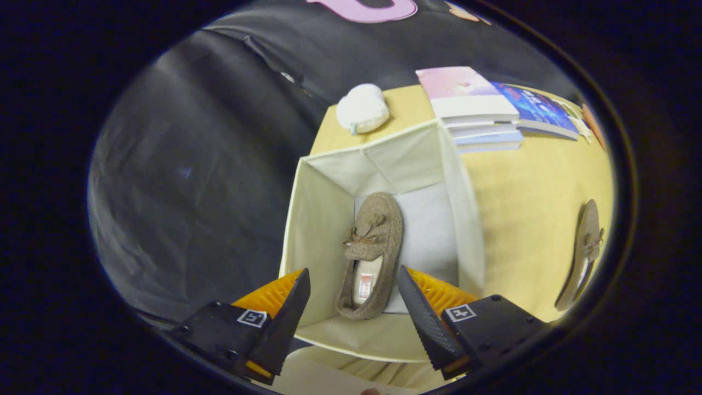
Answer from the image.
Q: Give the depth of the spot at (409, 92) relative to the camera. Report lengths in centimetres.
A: 44.1
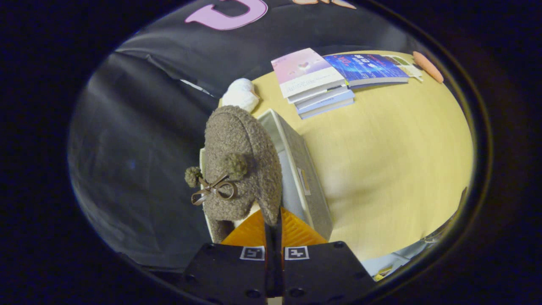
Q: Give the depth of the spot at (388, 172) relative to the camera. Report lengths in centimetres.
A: 23.2
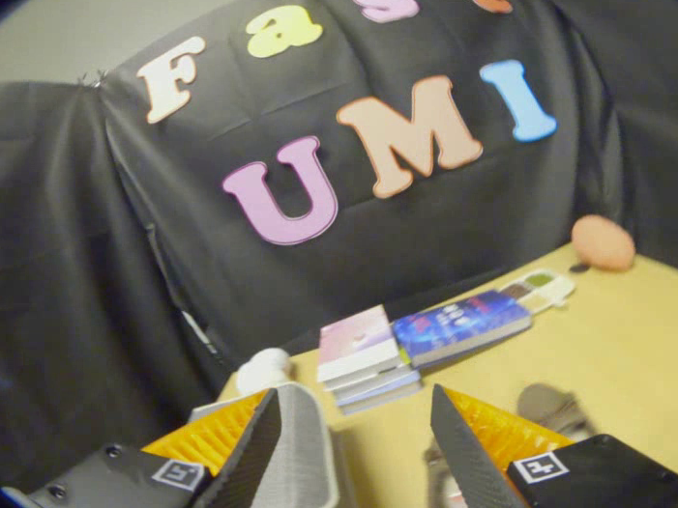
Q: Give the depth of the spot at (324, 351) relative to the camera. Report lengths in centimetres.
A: 65.3
